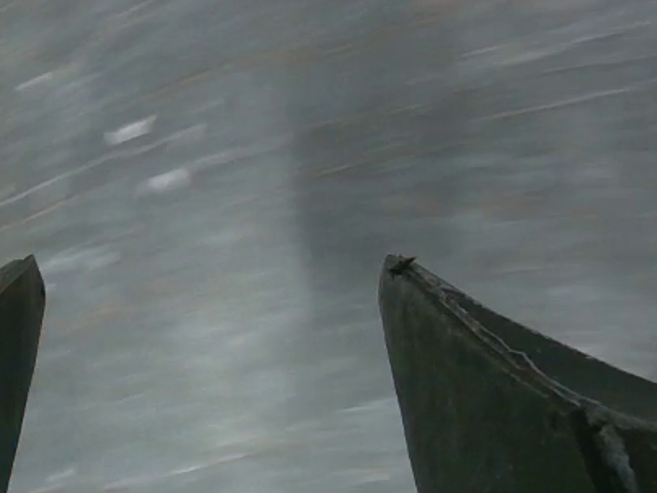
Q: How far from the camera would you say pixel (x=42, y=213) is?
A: ~10in
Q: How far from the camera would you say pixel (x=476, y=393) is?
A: ~4in
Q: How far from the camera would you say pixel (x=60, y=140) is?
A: ~10in
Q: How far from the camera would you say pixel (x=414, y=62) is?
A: ~9in
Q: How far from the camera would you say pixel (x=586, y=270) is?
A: ~9in
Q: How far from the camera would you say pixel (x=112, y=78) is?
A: ~10in
